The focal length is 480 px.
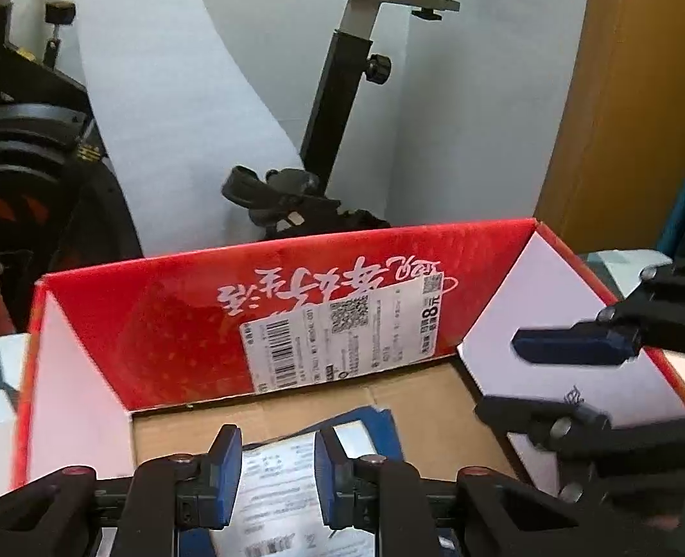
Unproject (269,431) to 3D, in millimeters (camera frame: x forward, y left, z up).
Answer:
(300, 47, -100)

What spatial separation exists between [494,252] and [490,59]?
645 mm

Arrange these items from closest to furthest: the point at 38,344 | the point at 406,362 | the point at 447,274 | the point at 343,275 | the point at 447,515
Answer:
the point at 447,515 < the point at 38,344 < the point at 343,275 < the point at 447,274 < the point at 406,362

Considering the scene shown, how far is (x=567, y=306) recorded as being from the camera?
11.15 inches

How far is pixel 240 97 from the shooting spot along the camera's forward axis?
82.0 cm

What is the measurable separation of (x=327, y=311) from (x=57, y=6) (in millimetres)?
642

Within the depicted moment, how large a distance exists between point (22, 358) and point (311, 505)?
0.276 meters

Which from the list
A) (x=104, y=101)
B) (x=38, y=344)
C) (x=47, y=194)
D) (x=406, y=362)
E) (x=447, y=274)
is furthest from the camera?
(x=47, y=194)

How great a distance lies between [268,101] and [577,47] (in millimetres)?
660

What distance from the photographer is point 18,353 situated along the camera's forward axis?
1.086ft

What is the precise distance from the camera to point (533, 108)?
0.711m

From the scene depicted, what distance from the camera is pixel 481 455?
0.987 feet

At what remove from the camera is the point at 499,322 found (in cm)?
32.7

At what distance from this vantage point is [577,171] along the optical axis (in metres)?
0.640

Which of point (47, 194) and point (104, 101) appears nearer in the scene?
point (104, 101)

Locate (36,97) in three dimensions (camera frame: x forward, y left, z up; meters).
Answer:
(0.612, 0.469, 0.304)

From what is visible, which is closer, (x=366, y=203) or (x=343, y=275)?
(x=343, y=275)

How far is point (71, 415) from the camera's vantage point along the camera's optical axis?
0.193 m

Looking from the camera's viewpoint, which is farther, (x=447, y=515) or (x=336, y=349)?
(x=336, y=349)

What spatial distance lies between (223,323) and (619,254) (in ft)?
1.759

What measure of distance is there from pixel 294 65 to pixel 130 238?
1.719ft

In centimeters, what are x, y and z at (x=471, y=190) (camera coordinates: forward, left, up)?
(93.1, -26.1, 17.8)

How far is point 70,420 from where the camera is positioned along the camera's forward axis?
192 millimetres
